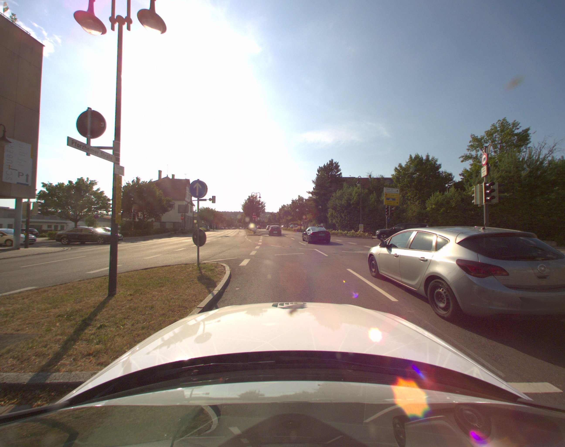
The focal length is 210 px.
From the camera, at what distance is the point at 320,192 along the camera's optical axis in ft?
136

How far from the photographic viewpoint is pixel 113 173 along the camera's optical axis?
4418 mm

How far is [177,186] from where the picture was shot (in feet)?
150

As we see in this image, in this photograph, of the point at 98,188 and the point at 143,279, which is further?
the point at 98,188

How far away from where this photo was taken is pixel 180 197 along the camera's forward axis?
44.8 metres

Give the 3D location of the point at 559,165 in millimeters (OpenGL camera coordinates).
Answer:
(19344, 3927, -14993)

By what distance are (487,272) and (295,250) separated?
10052 mm

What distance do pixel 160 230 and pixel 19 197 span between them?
2622cm

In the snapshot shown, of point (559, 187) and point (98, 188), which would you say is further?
point (98, 188)

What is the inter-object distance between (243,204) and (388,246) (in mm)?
41496

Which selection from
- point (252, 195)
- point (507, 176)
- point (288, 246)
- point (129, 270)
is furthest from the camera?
point (252, 195)

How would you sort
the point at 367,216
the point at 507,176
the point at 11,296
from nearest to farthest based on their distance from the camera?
the point at 11,296
the point at 507,176
the point at 367,216

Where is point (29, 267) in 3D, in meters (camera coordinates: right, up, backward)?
(-9.94, -1.71, -8.19)

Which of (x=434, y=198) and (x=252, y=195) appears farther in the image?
(x=252, y=195)

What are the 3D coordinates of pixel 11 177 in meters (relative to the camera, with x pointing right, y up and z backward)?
(-15.76, 2.54, -12.11)

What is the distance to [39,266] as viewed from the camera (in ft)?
27.4

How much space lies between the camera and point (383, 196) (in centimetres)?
2399

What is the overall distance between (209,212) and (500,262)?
66570 millimetres

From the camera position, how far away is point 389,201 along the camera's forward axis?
2170 cm

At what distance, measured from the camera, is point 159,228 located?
134 feet

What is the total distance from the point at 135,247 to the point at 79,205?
57.8 ft

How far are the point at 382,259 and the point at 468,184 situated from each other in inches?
752

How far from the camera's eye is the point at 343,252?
37.4 ft
